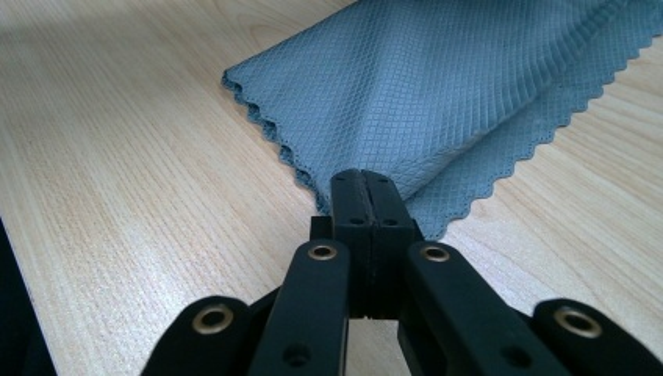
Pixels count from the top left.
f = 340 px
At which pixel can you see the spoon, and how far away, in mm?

Not found.

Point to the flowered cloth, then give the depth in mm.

Flowered cloth not visible.

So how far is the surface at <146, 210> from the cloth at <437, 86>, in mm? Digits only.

135

